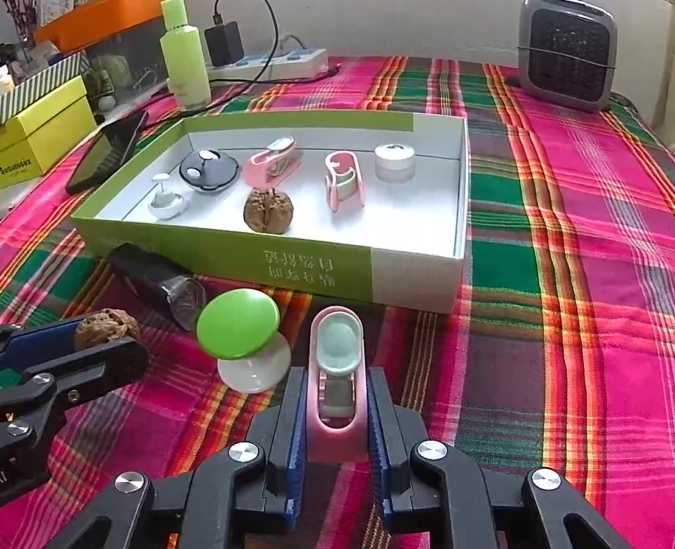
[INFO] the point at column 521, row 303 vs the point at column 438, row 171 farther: point at column 438, row 171
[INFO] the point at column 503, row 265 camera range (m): 0.186
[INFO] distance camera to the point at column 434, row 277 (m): 0.152
